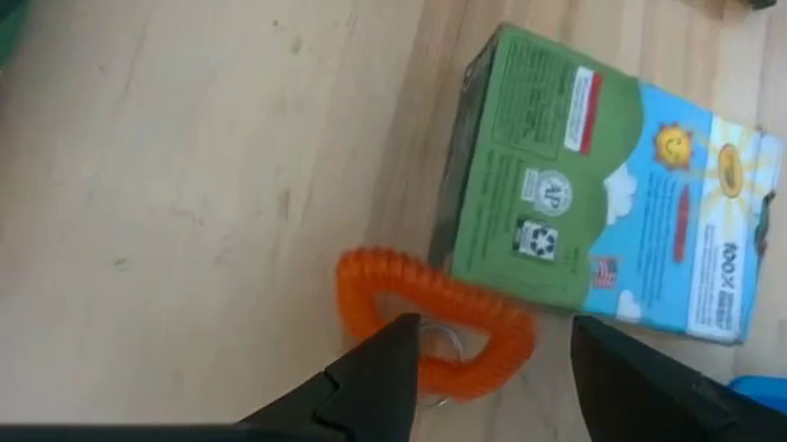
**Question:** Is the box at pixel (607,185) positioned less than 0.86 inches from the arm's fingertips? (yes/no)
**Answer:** No

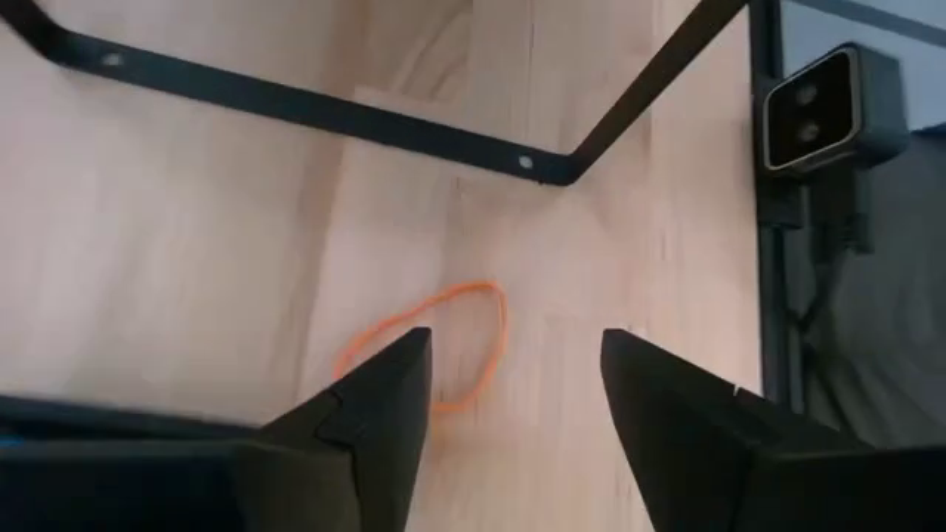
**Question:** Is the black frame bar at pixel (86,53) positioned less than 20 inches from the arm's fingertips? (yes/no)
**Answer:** Yes

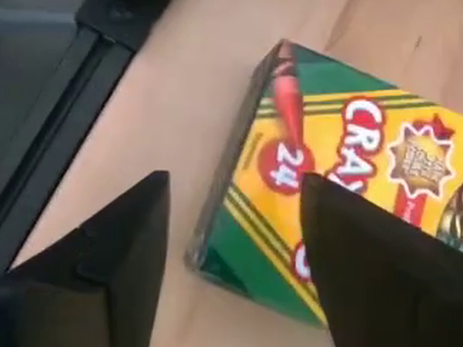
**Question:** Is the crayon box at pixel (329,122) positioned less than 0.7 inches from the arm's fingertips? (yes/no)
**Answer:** No

